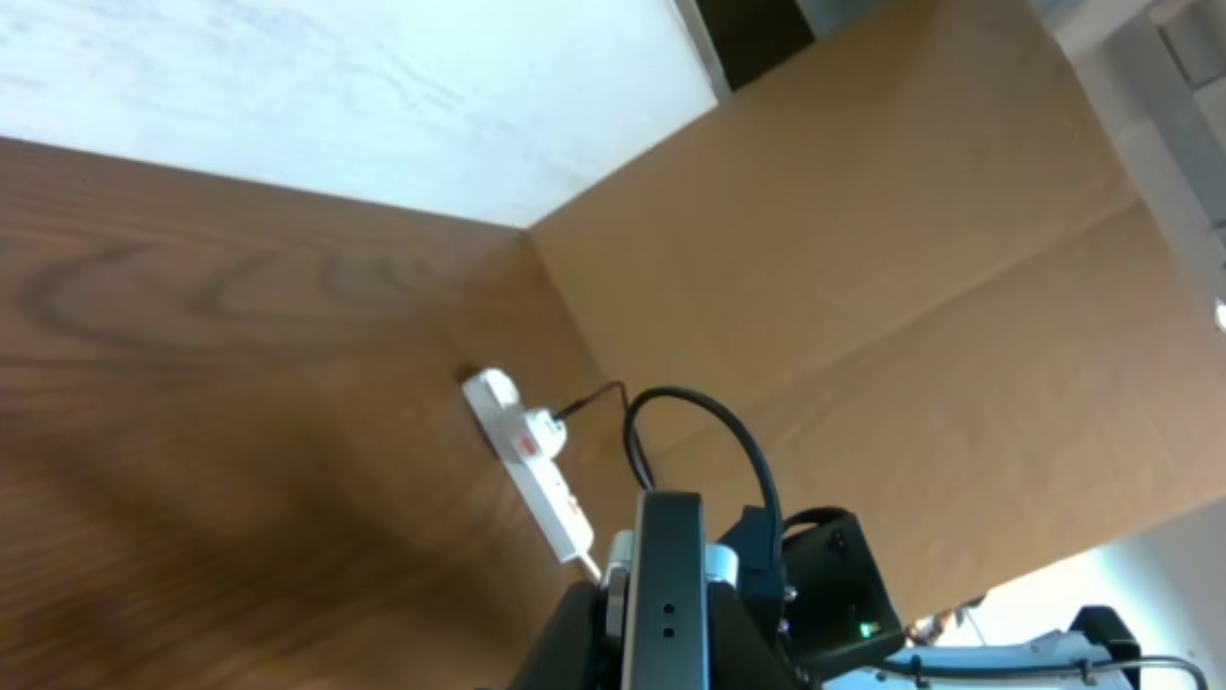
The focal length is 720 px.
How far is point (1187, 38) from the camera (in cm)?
276.7
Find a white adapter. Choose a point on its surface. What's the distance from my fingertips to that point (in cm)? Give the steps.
Where the fingertips would meet: at (651, 620), depth ~ 9.5 cm
White adapter: at (528, 433), depth ~ 68.4 cm
Forward = object depth - fingertip depth = 68.4 - 9.5 = 58.9 cm
Right of the fingertips ~ -12.3 cm
Down from the fingertips ~ 3.0 cm
Total distance = sqrt(forward**2 + right**2 + down**2) = sqrt(58.9**2 + (-12.3)**2 + 3.0**2) = 60.2 cm
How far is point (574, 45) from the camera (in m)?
0.641
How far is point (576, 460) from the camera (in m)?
0.877
